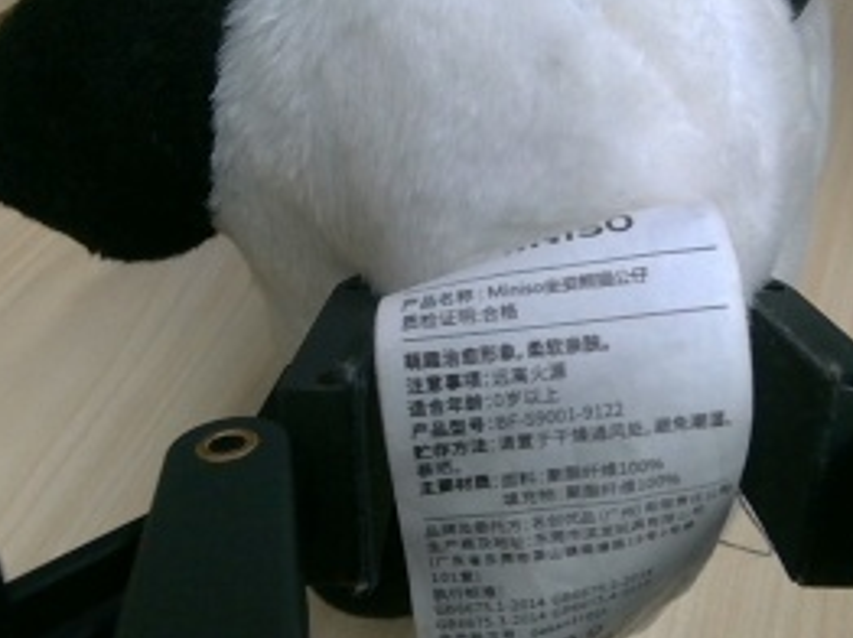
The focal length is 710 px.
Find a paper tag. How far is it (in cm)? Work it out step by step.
Location: (564, 356)
Edge pixels: (395, 471), (751, 414)
Size in pixels = √((751 − 395)² + (471 − 414)²) = 361 px
Physical size ≈ 3.9 cm
Depth = focal length × physical size / size in pixels = 710 × 3.9 / 361 = 7.7 cm
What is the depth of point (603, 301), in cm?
7.5
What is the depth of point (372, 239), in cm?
8.6
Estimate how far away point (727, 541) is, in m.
0.206
